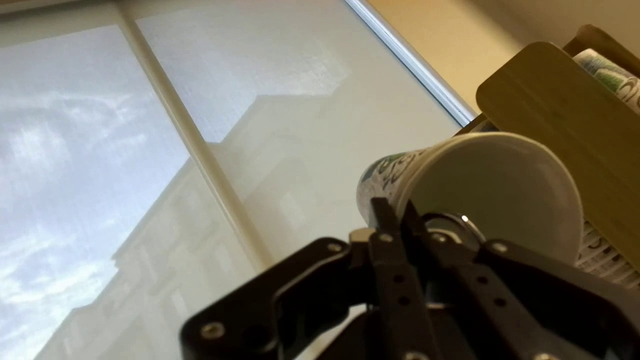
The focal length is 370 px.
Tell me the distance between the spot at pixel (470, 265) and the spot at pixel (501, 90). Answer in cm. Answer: 33.8
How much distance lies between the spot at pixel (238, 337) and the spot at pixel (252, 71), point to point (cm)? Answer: 131.6
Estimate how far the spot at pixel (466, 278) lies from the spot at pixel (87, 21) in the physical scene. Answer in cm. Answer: 159.0
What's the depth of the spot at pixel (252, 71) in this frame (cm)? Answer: 130.7
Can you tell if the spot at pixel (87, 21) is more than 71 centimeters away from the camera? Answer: yes
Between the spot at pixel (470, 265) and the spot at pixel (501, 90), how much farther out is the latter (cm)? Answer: 28.1
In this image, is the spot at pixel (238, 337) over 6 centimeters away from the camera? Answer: yes
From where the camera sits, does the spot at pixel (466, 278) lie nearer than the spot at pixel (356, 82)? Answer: yes
